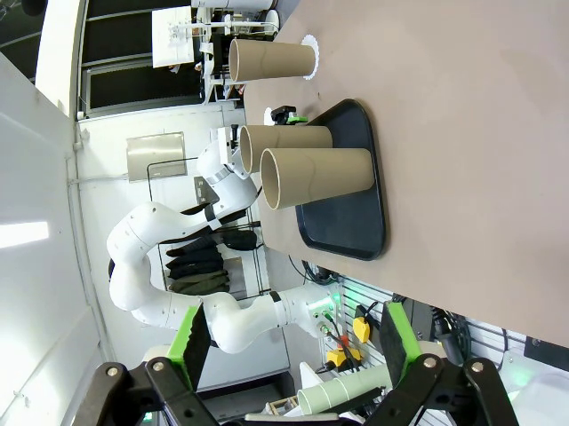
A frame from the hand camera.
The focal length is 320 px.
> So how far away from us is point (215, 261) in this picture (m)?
3.979 metres
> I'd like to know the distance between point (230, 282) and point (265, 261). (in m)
0.555 metres
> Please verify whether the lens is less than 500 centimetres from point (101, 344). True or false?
True
